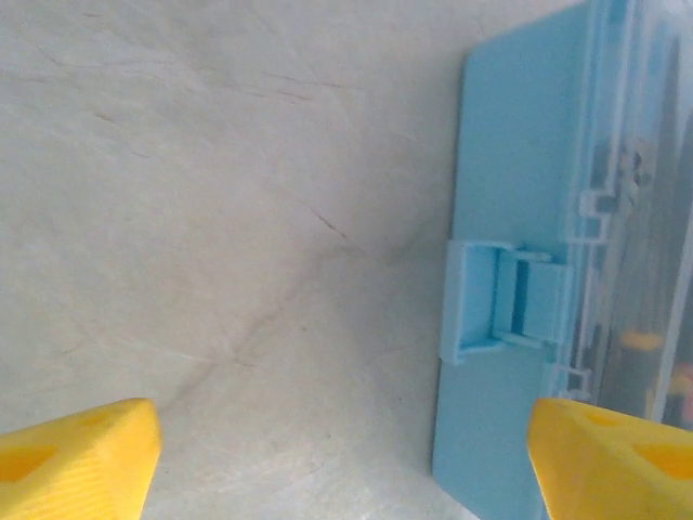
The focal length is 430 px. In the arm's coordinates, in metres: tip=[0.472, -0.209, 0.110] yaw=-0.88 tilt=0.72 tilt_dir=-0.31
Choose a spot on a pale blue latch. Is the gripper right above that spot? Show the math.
Pale blue latch: pixel (506, 293)
Where the gripper would land: (209, 338)
Offset right in the image ≈ 0.114 m
Offset up in the image ≈ 0.012 m
Image right, in the arm's axes = (cos(yaw), sin(yaw)) = (cos(-0.88), sin(-0.88)) = (0.637, -0.771)
Image up, in the arm's axes = (-sin(yaw), cos(yaw)) = (0.771, 0.637)
Move = offset right × image right + offset up × image up = 0.114 × (0.637, -0.771) + 0.012 × (0.771, 0.637) = (0.082, -0.080) m
Target = tip + move = (0.472, -0.209) + (0.082, -0.080) = (0.554, -0.289) m
Length of the move = √(0.082² + (-0.080)²) = 0.115 m
Lined up (within 0.02 m)? 0.115 ≥ 0.02, so no
